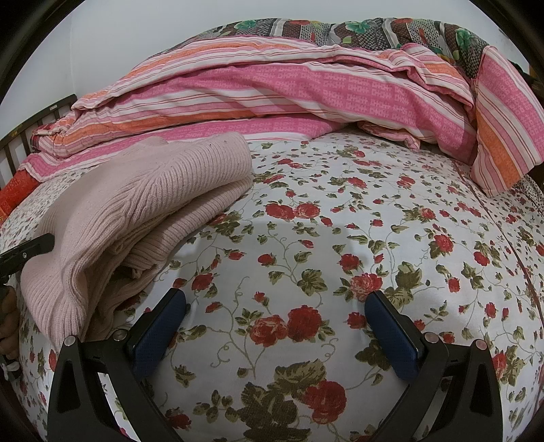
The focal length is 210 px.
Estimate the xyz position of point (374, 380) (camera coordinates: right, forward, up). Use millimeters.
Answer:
(41, 65, -63)

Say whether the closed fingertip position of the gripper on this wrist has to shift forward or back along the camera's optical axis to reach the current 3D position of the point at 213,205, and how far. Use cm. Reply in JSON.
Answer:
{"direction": "forward", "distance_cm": 2.6}

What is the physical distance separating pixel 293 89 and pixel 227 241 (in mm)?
282

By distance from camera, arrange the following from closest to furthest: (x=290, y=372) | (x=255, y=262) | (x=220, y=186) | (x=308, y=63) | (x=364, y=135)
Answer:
(x=290, y=372) → (x=255, y=262) → (x=220, y=186) → (x=308, y=63) → (x=364, y=135)

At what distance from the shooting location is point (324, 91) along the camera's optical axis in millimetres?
278

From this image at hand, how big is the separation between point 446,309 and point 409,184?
0.533ft

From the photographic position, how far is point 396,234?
0.446 ft

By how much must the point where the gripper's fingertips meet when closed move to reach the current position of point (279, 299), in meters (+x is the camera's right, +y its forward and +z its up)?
(0.000, -0.027, 0.003)

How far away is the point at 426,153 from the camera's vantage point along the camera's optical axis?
303 millimetres

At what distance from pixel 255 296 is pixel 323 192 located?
0.12 meters

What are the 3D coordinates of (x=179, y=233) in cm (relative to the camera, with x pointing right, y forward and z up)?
(-6.7, 13.3, -0.1)

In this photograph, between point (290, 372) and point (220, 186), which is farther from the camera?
point (220, 186)

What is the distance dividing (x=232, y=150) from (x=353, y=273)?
0.12 metres

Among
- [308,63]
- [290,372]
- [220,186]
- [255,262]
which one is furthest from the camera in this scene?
[308,63]

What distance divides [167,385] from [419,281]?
14.4cm

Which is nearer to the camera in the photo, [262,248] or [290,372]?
[290,372]

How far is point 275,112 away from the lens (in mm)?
333

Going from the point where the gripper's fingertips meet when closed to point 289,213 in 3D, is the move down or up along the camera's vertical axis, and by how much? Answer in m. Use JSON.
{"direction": "up", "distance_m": 0.051}

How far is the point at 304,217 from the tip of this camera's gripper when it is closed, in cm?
5.8

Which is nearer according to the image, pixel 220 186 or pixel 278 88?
pixel 220 186

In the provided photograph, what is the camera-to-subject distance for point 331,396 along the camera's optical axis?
6.3 cm

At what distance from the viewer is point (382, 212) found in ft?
0.52

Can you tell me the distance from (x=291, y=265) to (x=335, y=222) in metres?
0.05

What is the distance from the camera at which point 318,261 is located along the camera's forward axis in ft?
0.40

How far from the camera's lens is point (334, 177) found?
0.21 metres

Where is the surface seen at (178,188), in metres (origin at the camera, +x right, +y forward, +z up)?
(-0.060, 0.116, 0.027)

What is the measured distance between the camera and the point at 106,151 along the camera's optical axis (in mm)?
377
